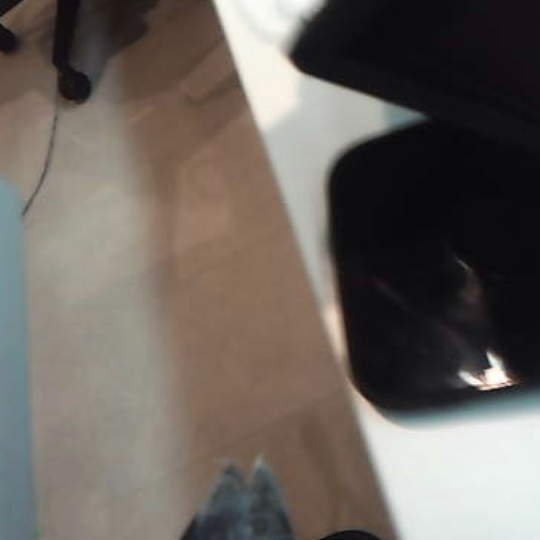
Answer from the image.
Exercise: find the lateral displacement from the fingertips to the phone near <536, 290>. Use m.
It comes to 0.064 meters right.
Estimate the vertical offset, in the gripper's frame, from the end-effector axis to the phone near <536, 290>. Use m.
Move the gripper 0.020 meters down.
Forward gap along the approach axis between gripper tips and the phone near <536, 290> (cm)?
The phone near <536, 290>: 7.0 centimeters.
